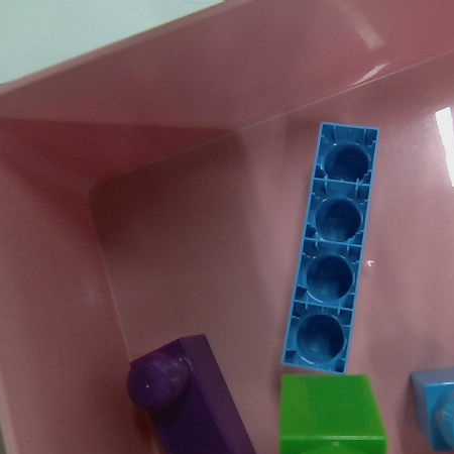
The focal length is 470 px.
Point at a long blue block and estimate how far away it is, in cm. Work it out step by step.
Position in the image: (323, 305)
Endpoints: (313, 368), (350, 126)
Apparent span = √((350 − 313)² + (368 − 126)²) = 245 px
True span ≈ 12.9 cm
Depth = focal length × true span ÷ apparent span = 470 × 12.9 ÷ 245 = 24.7 cm
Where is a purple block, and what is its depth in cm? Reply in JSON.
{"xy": [177, 382], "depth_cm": 22.1}
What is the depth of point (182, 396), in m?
0.230
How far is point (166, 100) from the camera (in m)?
0.247
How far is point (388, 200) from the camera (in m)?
0.277
